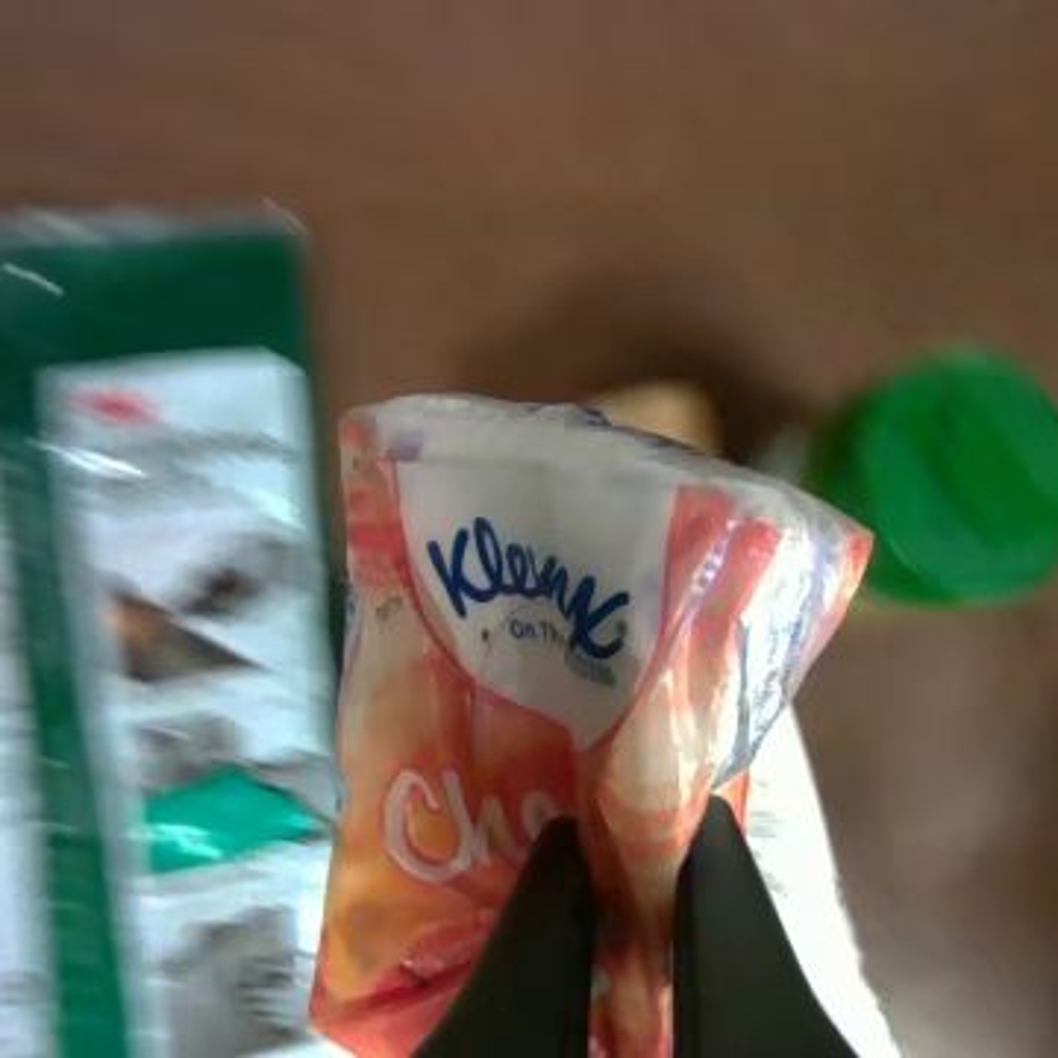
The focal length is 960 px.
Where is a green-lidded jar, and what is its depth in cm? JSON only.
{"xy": [941, 456], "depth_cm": 24.4}
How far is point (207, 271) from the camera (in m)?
0.28
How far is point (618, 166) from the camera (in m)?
0.33
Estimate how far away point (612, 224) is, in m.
0.32
